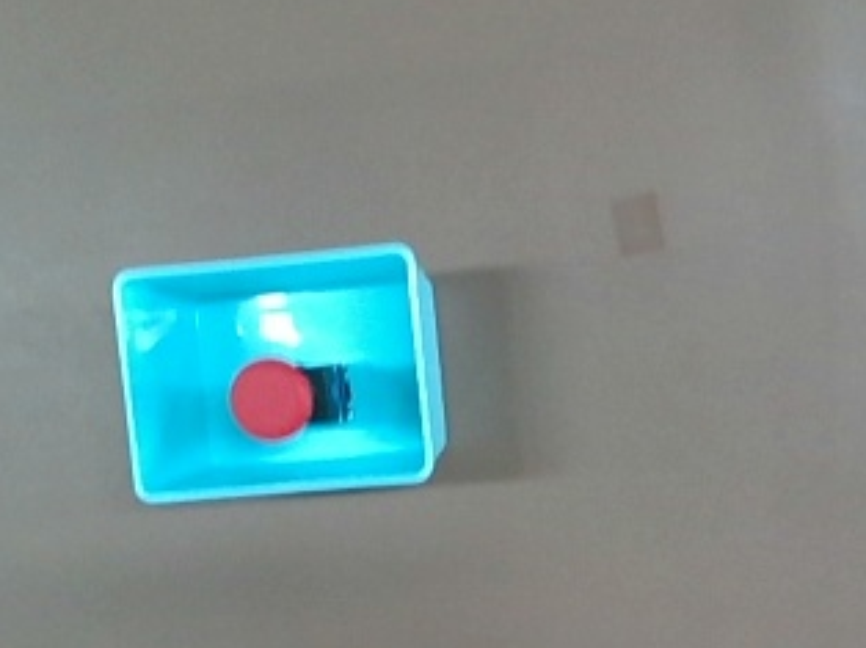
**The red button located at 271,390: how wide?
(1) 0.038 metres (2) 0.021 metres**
(1) 0.038 metres

